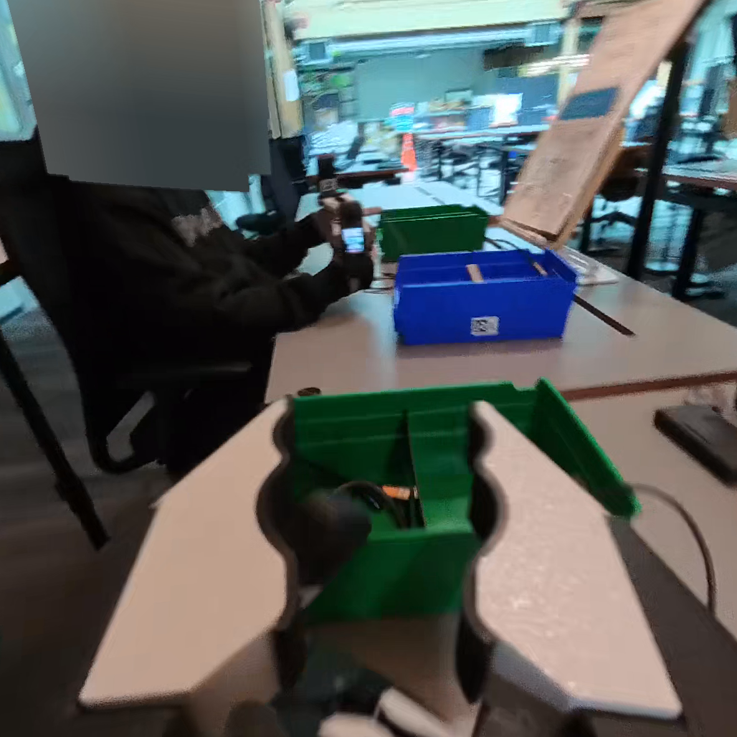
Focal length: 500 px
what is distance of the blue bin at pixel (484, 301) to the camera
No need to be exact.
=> 81 cm
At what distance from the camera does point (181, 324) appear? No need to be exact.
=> 92 cm
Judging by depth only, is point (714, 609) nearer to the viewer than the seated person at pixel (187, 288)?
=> yes
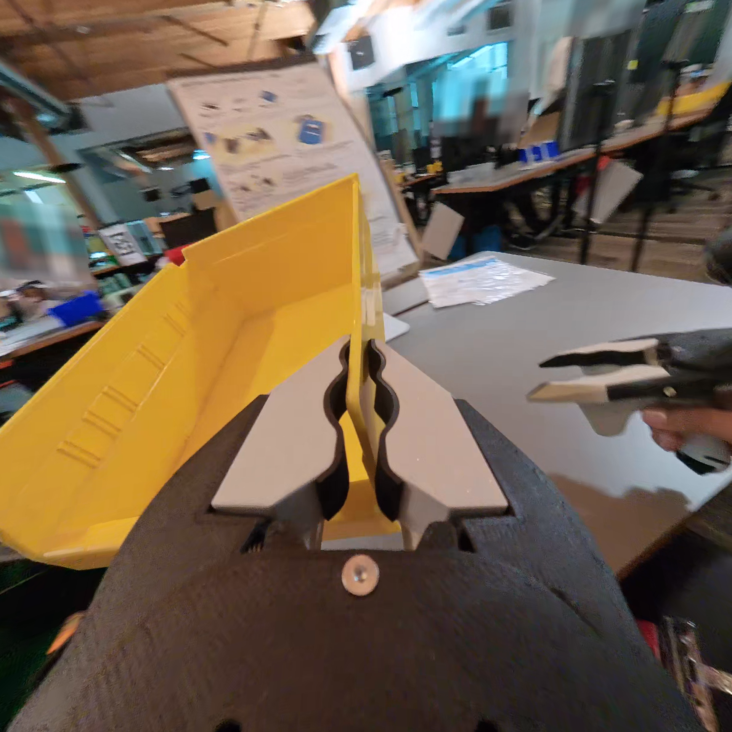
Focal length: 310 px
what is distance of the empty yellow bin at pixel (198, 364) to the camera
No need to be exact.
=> 30 cm
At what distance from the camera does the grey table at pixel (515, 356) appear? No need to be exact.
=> 52 cm
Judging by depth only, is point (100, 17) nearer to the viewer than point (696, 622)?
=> no
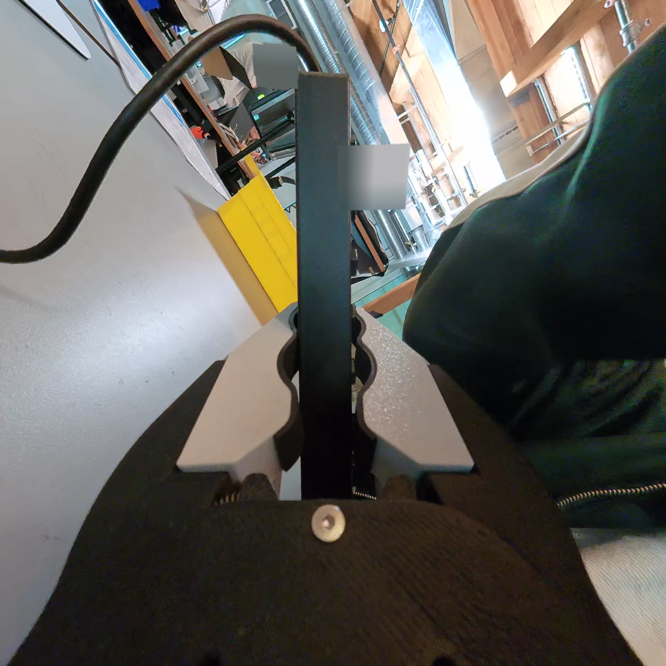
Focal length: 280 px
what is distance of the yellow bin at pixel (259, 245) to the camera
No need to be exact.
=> 49 cm
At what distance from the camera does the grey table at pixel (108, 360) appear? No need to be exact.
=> 13 cm
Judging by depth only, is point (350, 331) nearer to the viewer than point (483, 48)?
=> yes
